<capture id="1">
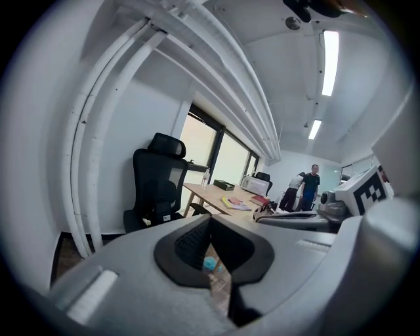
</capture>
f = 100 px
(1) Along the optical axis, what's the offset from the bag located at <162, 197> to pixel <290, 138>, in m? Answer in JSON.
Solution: {"value_m": 3.01}
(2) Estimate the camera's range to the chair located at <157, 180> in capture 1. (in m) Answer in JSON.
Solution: {"value_m": 0.80}
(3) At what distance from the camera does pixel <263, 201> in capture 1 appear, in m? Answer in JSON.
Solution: {"value_m": 1.08}
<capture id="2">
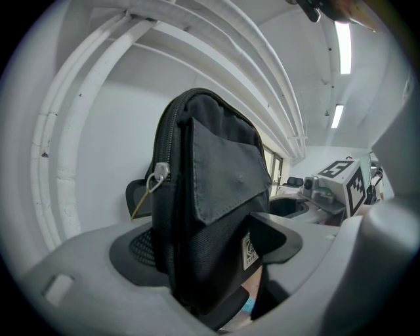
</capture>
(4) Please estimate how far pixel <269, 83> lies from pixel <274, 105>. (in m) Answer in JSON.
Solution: {"value_m": 0.35}
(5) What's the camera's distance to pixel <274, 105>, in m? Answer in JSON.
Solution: {"value_m": 1.00}
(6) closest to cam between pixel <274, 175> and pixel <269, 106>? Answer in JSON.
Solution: {"value": "pixel <269, 106>"}
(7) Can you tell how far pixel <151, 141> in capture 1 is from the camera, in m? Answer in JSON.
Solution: {"value_m": 0.70}
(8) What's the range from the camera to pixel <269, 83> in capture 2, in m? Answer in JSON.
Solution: {"value_m": 0.73}
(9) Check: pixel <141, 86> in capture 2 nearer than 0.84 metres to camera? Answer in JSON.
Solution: {"value": true}
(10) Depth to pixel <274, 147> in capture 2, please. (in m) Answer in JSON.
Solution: {"value_m": 2.12}
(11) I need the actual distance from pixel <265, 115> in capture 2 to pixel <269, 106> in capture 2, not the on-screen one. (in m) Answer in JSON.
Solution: {"value_m": 0.32}
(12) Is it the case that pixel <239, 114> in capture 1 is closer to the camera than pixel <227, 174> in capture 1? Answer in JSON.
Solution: {"value": true}
